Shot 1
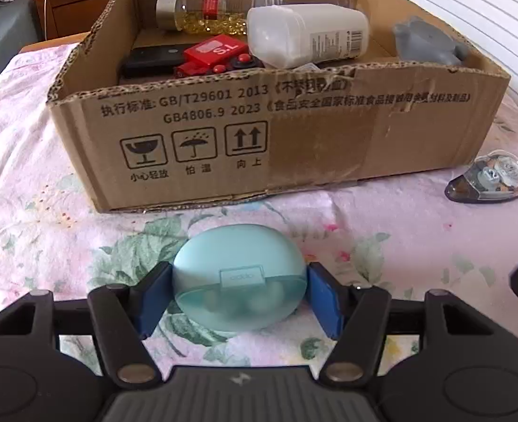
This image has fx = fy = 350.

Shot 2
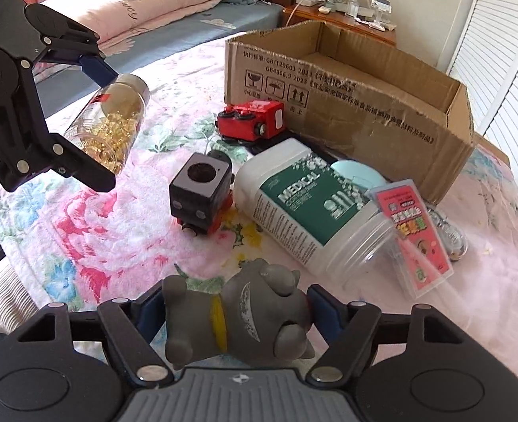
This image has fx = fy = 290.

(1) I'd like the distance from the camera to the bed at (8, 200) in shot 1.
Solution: ~18.6 cm
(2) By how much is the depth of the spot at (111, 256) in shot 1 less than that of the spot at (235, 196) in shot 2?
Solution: 3.7 cm
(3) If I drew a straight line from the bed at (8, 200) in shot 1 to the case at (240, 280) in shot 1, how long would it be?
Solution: ~16.5 cm
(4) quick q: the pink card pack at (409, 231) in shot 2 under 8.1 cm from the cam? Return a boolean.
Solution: false
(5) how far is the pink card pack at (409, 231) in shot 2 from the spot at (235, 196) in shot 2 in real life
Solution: ~13.2 cm
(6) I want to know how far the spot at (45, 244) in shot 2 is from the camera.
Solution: ~17.6 cm
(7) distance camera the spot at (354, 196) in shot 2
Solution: ~18.9 cm
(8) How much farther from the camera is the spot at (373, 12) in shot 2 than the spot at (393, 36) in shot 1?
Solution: 79.3 cm
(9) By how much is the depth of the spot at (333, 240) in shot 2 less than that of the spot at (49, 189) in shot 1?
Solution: 2.8 cm
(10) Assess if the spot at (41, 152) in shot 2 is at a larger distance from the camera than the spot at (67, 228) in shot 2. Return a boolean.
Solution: false
